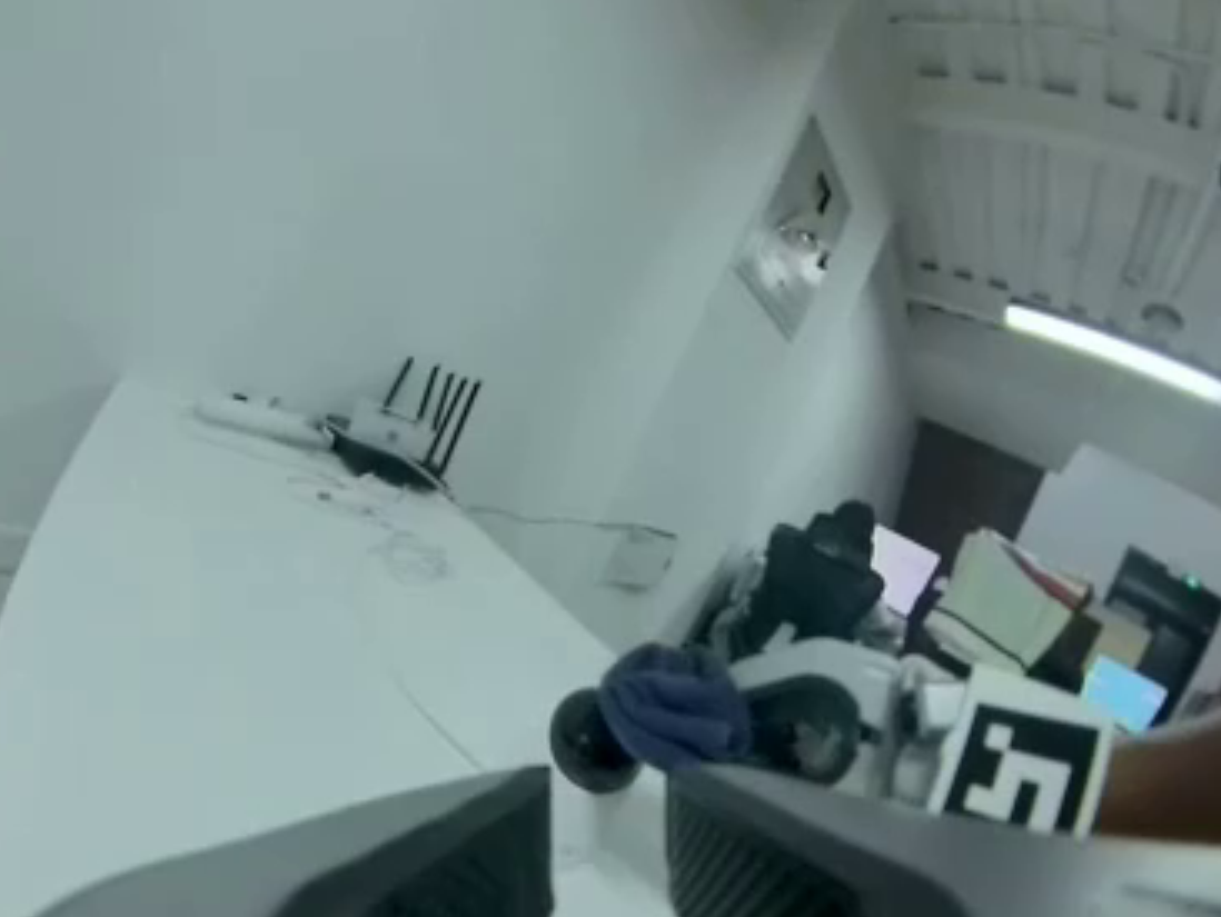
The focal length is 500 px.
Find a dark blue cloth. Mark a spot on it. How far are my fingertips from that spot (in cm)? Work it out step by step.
Where the fingertips would meet: at (621, 751), depth ≈ 11.0 cm
Dark blue cloth: at (675, 711), depth ≈ 23.6 cm
Forward = object depth − fingertip depth = 23.6 − 11.0 = 12.6 cm
Right of the fingertips ≈ 3.5 cm
Down from the fingertips ≈ 4.1 cm
Straight-line distance = √(forward² + right² + down²) = √(12.6² + 3.5² + 4.1²) = 13.7 cm
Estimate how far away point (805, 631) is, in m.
2.010
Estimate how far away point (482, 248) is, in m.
1.047
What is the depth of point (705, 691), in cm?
23.5
